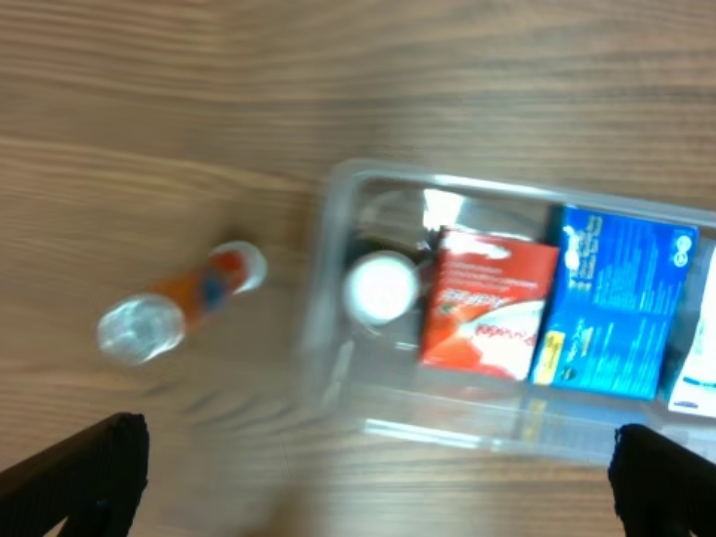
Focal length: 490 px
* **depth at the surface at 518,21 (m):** 0.30
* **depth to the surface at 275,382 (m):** 0.36
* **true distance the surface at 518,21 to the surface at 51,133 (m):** 0.31
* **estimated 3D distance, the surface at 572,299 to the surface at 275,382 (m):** 0.21
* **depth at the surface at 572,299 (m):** 0.29
